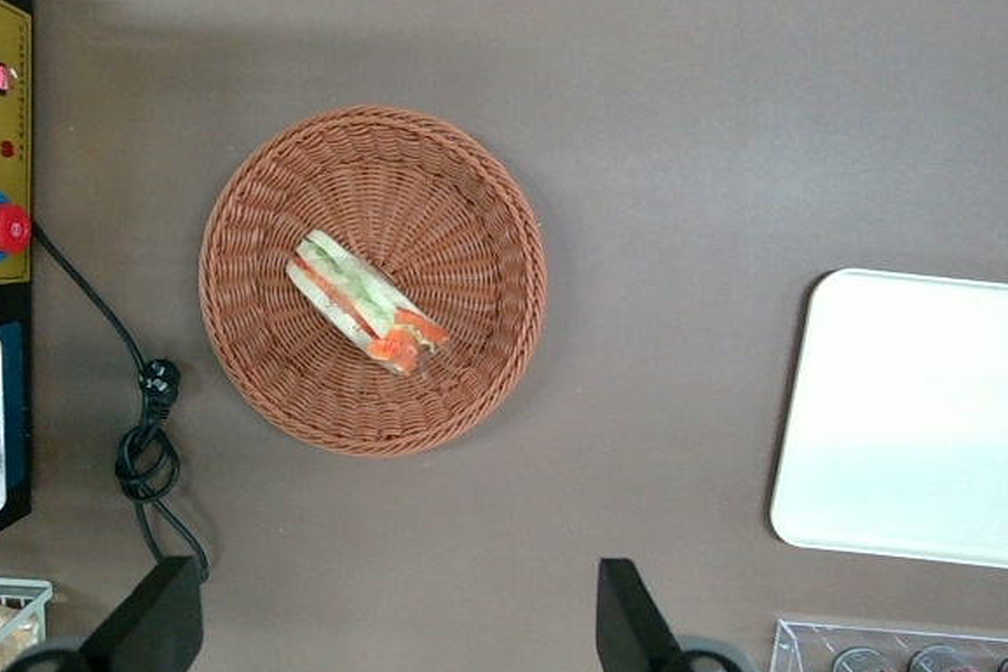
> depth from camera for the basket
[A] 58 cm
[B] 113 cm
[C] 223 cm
[A] 58 cm
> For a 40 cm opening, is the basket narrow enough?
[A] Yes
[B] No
[A] Yes
